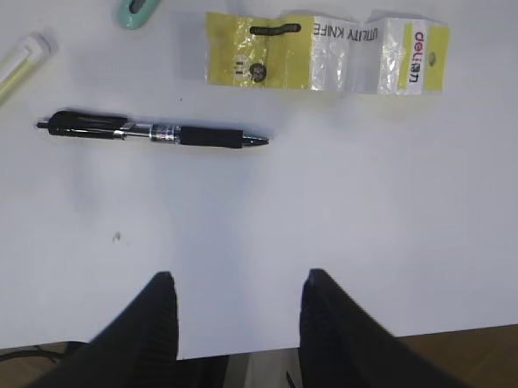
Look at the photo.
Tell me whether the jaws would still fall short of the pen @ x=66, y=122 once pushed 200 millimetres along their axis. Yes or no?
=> no
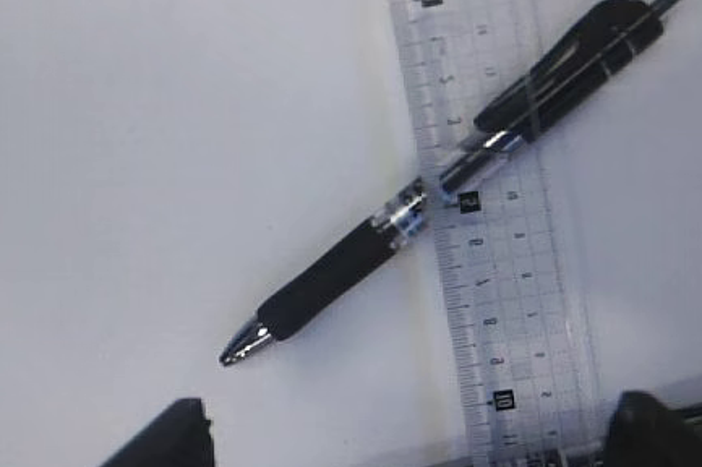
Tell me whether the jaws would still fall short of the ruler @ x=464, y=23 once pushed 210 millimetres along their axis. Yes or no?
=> no
